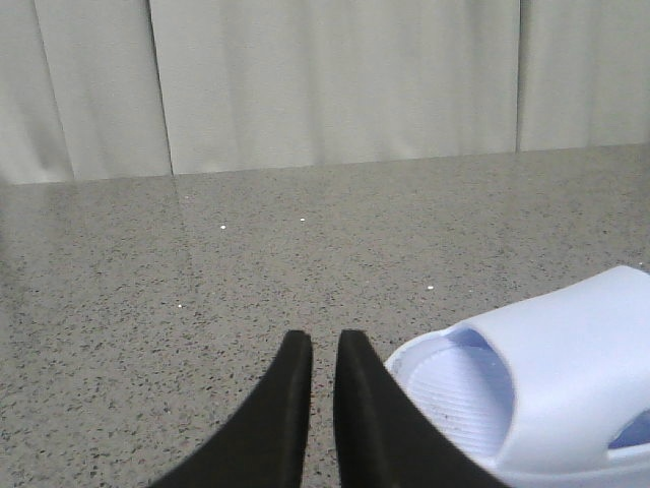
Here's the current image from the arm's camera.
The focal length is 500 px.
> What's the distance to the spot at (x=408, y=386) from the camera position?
About 217 millimeters
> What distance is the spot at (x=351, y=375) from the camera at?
About 91 millimeters
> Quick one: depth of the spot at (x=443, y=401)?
About 209 millimeters
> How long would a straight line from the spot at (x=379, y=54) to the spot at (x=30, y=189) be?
About 445 millimeters
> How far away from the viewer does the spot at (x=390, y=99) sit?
About 618 millimeters
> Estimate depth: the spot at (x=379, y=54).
About 600 millimeters
